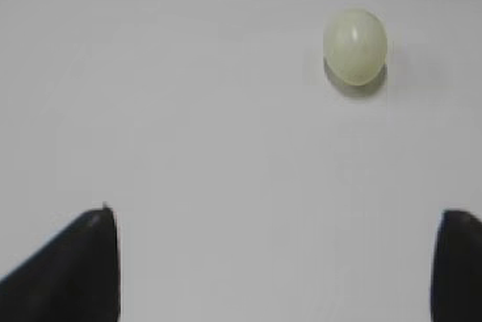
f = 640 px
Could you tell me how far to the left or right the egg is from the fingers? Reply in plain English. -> 6.1 centimetres to the right to line up with the egg.
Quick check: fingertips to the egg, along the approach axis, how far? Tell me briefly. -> Still 32.8 centimetres.
